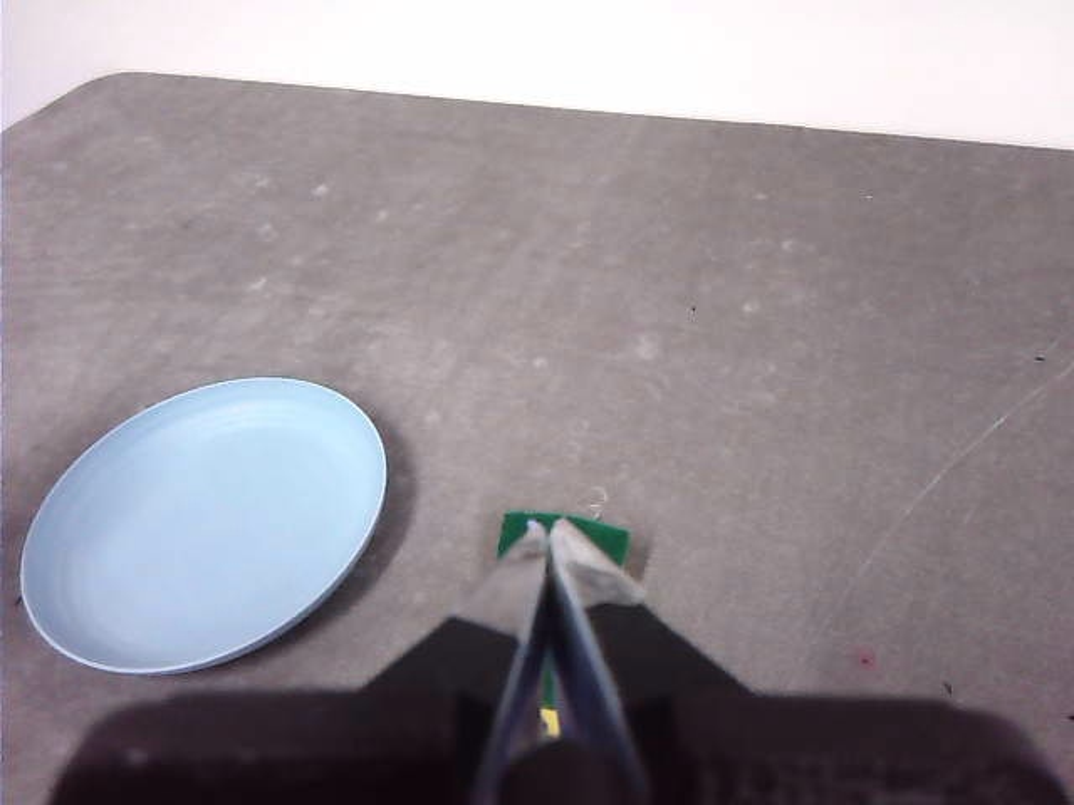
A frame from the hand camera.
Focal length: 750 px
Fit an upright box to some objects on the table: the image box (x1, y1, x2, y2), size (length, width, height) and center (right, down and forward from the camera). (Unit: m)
1. light blue plate: [22, 377, 386, 674]; [0.195, 0.182, 0.024]; [-0.189, 0.066, 0.449] m

